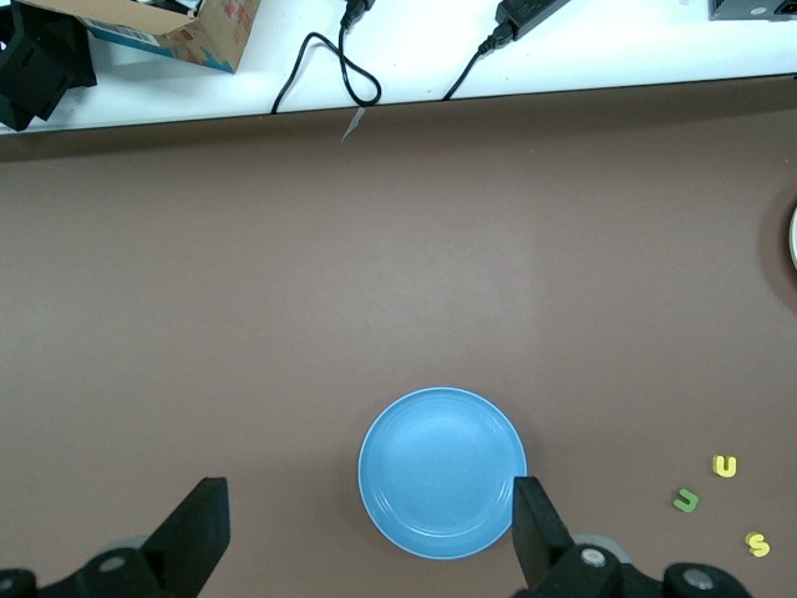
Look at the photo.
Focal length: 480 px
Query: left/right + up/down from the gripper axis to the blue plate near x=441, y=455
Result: You'd move 5.7 cm right and 15.7 cm down.
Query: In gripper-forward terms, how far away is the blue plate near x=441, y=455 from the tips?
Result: It's 40.9 cm.
